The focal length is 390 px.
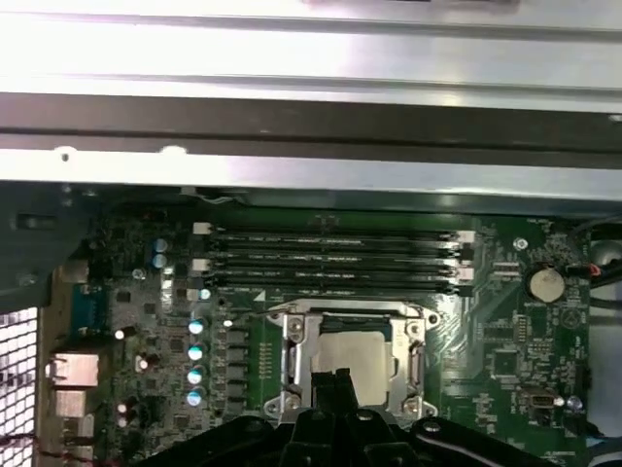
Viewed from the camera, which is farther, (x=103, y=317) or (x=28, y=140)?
(x=103, y=317)

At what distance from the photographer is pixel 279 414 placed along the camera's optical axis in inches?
8.86

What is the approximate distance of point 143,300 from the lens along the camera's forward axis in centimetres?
22.9

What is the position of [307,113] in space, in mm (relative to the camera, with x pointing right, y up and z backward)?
(0, 26, -80)

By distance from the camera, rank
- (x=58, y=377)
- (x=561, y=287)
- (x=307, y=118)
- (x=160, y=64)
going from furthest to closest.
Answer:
1. (x=160, y=64)
2. (x=561, y=287)
3. (x=58, y=377)
4. (x=307, y=118)

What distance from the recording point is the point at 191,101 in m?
0.08

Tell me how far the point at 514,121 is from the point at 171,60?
0.24 m

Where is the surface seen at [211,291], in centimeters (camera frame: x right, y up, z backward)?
(-5.6, -3.1, -22.3)

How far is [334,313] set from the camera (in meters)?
0.22

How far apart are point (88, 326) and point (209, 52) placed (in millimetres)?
188

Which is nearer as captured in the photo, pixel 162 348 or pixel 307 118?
pixel 307 118

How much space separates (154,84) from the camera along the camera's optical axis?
0.839ft

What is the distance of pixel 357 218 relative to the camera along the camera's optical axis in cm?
22.9

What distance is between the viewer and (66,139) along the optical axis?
3.19 inches

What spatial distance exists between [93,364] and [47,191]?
98mm

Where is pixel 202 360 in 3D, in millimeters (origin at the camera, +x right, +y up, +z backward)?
(-63, -73, -228)

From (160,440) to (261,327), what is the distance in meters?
0.09

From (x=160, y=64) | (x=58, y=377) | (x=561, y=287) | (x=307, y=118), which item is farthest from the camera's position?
(x=160, y=64)

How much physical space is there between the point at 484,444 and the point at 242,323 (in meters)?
0.15

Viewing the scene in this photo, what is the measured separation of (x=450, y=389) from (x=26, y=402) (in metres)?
0.23

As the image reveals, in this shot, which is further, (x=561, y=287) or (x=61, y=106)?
(x=561, y=287)

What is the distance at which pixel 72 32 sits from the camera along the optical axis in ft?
0.83

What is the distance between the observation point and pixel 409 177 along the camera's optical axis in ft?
0.27
